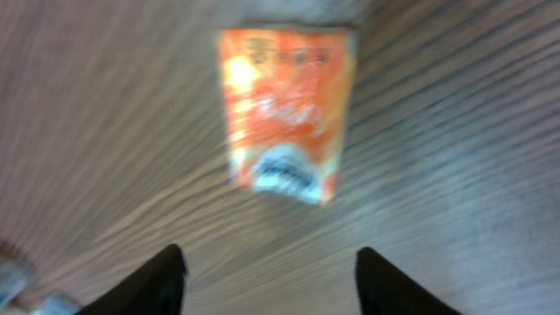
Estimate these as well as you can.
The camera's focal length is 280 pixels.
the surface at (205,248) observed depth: 21 centimeters.
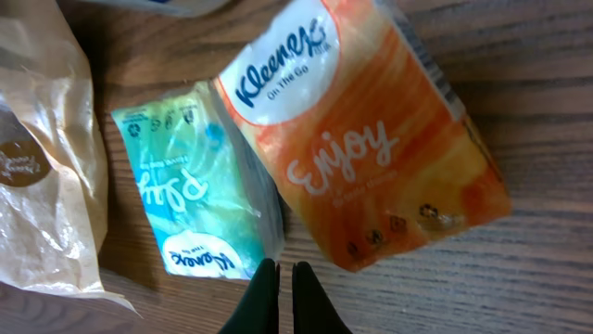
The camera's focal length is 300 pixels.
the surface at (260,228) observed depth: 11 centimeters.
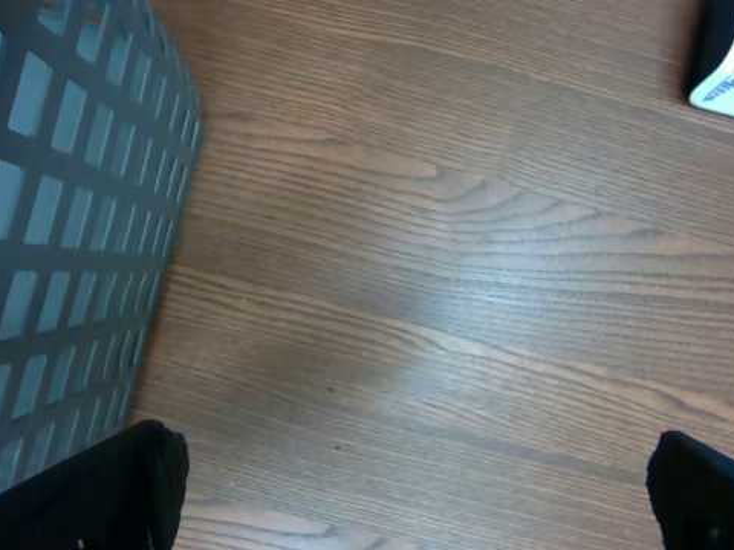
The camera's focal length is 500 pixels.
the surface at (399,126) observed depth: 39 centimeters.
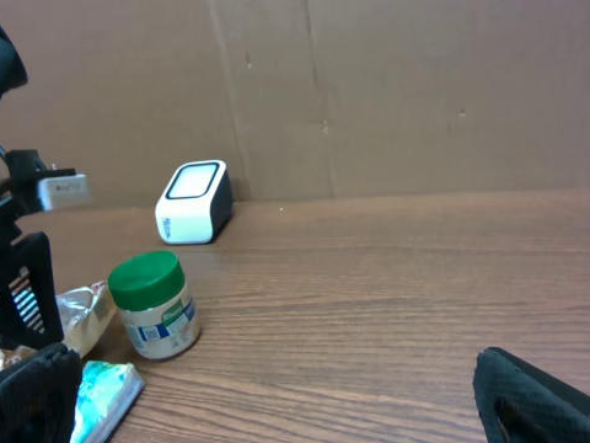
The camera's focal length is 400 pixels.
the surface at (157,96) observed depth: 67 centimeters.
